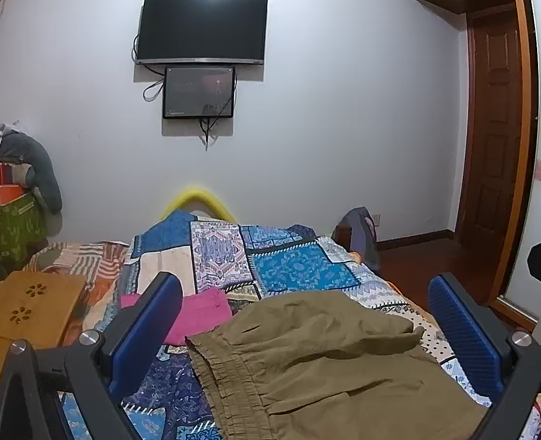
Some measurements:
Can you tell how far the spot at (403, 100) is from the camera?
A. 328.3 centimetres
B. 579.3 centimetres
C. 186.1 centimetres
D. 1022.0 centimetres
C.
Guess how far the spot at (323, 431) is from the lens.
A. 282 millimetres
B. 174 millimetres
A.
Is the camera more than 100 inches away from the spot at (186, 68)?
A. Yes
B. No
B.
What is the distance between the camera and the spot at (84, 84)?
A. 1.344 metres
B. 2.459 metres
A.
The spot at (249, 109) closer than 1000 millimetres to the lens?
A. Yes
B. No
B.
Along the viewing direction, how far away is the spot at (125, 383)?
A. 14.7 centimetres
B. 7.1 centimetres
B.
